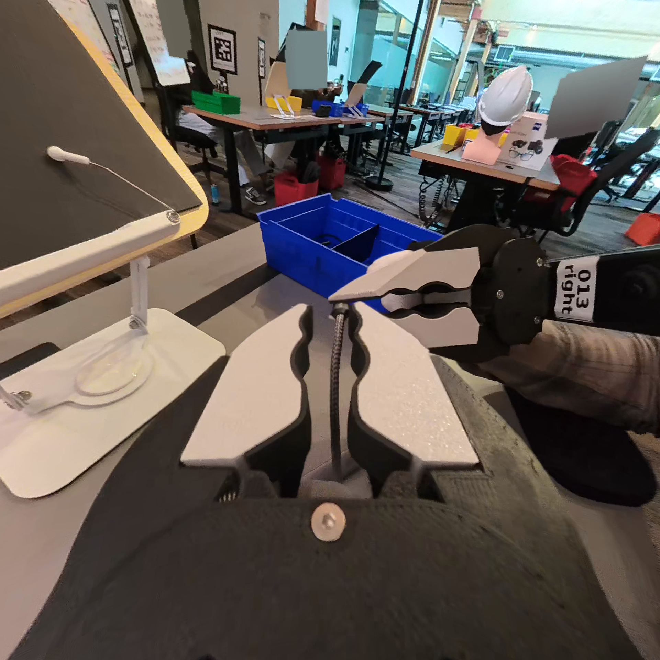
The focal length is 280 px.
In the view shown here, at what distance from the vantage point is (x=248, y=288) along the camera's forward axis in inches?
19.57

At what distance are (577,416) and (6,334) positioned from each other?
74.0 centimetres

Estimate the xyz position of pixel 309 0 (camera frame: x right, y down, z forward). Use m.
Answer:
(-0.238, -3.845, 3.228)

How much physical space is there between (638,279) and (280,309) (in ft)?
1.322

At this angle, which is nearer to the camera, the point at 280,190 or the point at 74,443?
the point at 74,443

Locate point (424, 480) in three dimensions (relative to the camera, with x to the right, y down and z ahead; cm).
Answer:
(2.1, 3.3, 6.1)

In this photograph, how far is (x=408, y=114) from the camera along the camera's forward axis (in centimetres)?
425.5

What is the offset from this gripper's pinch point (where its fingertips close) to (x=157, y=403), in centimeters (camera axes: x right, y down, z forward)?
(-19.5, 9.3, 17.0)

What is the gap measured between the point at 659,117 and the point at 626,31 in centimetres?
144.3

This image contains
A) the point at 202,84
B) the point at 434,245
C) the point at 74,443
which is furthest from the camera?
the point at 202,84

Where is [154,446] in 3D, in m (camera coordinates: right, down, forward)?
(-0.041, 0.027, 0.065)

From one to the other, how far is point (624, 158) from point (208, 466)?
9.004 feet

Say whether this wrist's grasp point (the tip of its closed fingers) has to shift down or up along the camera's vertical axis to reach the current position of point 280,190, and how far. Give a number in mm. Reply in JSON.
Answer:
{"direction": "up", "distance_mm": 1302}

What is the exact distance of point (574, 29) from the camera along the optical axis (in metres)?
4.641

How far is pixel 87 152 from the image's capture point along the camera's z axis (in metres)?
0.246

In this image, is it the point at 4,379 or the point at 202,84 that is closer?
the point at 4,379

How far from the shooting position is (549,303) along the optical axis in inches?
7.83

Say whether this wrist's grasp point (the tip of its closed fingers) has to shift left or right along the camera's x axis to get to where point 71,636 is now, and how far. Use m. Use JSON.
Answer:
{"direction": "left", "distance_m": 0.035}

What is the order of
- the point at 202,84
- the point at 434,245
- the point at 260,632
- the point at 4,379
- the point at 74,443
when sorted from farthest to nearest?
1. the point at 202,84
2. the point at 4,379
3. the point at 74,443
4. the point at 434,245
5. the point at 260,632

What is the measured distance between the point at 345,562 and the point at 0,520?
1.141 ft

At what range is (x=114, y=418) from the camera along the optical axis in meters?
0.293

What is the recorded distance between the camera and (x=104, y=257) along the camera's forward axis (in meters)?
0.227

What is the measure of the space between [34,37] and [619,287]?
19.14 inches

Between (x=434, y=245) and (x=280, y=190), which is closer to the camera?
(x=434, y=245)

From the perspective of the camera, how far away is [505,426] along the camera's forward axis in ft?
0.230

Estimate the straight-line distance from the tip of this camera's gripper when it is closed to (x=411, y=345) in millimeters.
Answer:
55

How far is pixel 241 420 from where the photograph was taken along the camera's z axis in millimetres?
72
